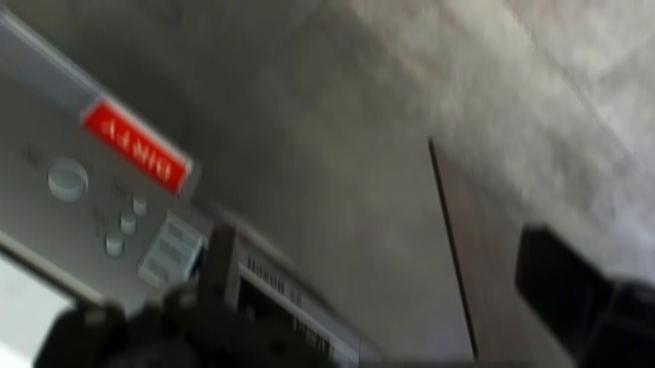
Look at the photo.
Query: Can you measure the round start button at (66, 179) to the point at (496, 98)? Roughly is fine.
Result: 823 mm
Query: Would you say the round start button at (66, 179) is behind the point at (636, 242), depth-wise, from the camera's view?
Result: No
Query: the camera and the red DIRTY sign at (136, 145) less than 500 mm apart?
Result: Yes
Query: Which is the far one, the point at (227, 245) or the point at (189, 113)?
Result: The point at (189, 113)
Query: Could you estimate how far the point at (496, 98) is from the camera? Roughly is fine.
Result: 959 mm
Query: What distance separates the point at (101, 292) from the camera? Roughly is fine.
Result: 268 mm
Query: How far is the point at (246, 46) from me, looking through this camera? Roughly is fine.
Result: 598 mm
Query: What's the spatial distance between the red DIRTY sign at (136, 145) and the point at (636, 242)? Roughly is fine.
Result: 1082 mm
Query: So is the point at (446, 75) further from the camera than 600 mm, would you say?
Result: Yes
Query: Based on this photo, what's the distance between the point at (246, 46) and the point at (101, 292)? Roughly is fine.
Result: 396 mm
